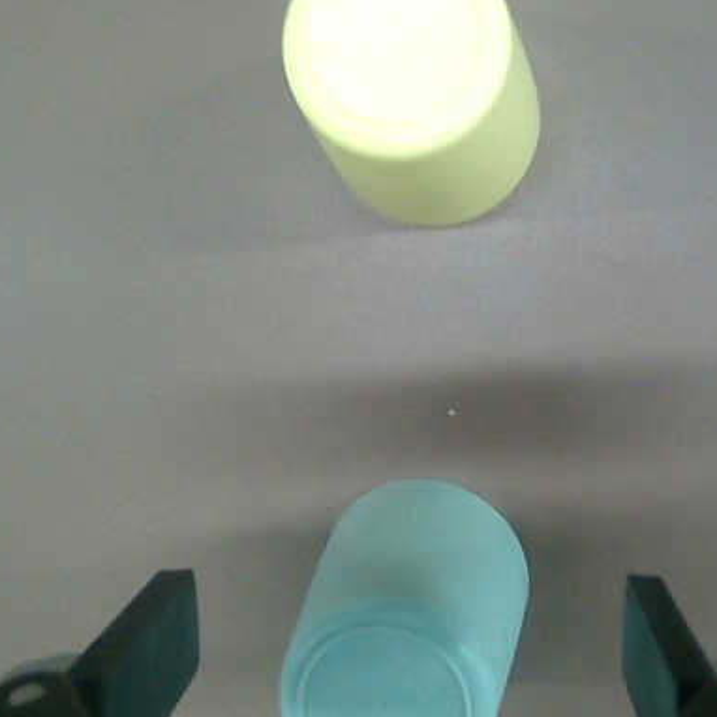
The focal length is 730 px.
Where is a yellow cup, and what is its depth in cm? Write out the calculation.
Position in the image: (410, 77)
Edges: (311, 126), (513, 26)
Size in the image = sqrt((513 - 311)**2 + (126 - 26)**2) = 225 px
Actual size ~ 5.6 cm
Distance = focal length * actual size / size in the image = 730 * 5.6 / 225 = 18.2 cm
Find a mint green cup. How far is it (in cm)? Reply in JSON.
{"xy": [400, 650], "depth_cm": 17.5}
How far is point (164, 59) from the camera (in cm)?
26.3
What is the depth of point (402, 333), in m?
0.261
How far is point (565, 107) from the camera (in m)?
0.254
